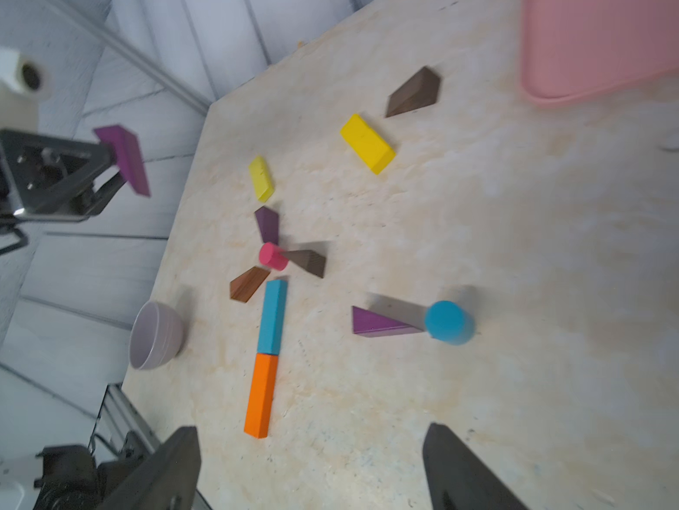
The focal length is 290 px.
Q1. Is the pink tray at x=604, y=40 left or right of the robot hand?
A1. right

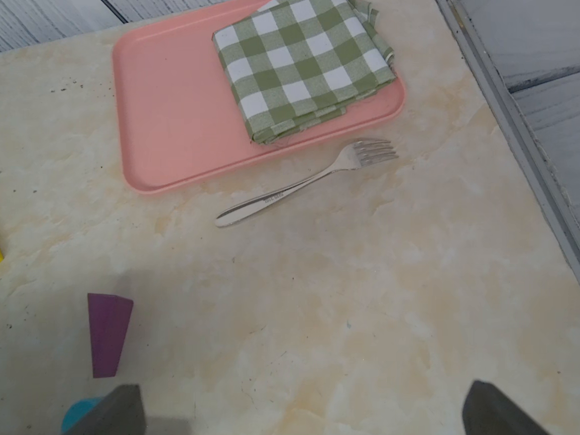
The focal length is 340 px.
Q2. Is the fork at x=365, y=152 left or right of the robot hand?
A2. right

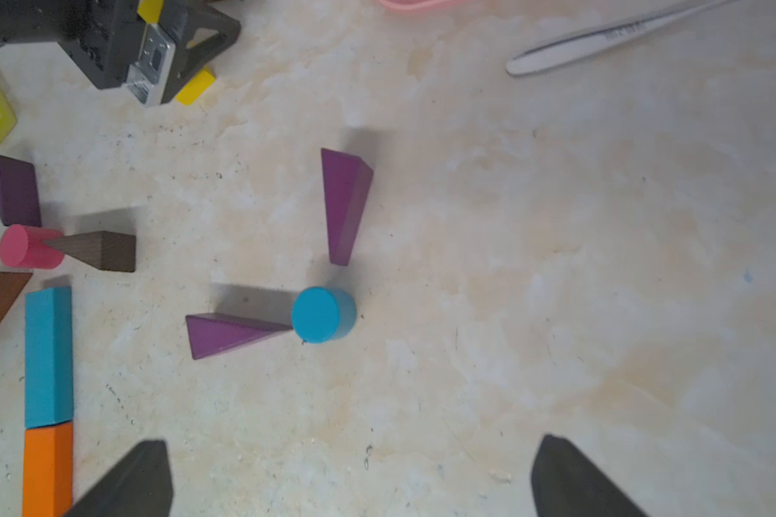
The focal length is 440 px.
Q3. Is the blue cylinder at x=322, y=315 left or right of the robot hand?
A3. left

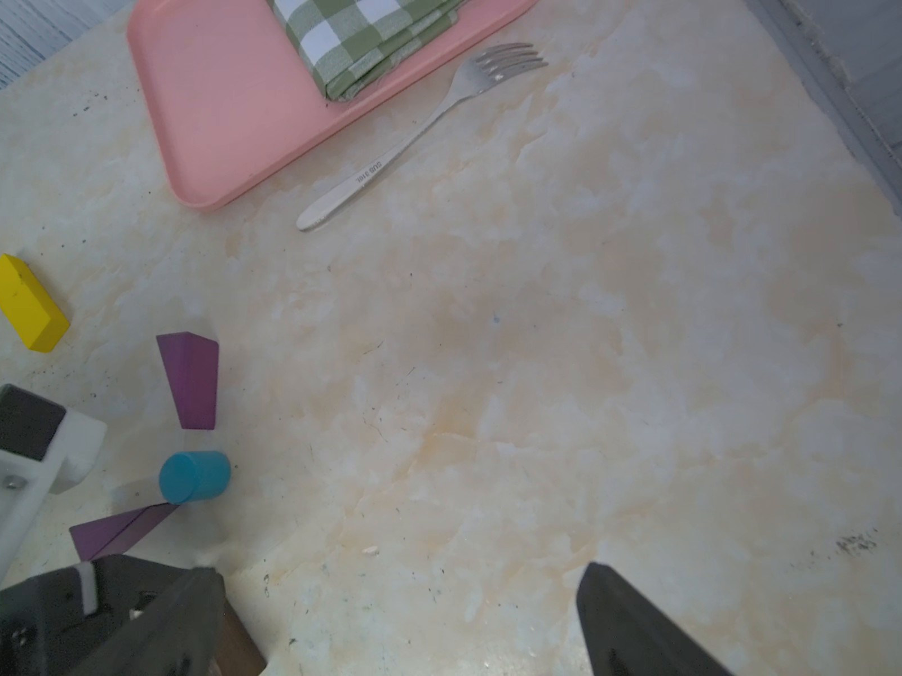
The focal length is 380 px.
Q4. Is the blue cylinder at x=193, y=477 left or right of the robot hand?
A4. left

